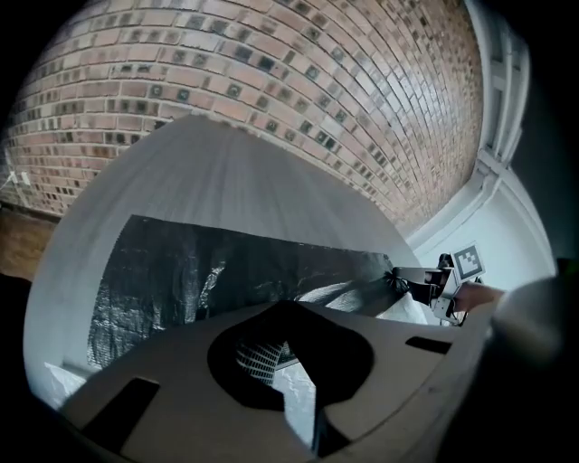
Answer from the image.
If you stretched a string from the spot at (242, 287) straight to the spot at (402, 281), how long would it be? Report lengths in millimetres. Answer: I get 328 mm.
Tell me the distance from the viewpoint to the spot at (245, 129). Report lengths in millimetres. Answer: 411 mm or so.
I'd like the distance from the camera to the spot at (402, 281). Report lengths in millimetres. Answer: Close to 242 mm.
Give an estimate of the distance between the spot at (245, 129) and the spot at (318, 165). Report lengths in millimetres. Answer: Around 354 mm, point to point.
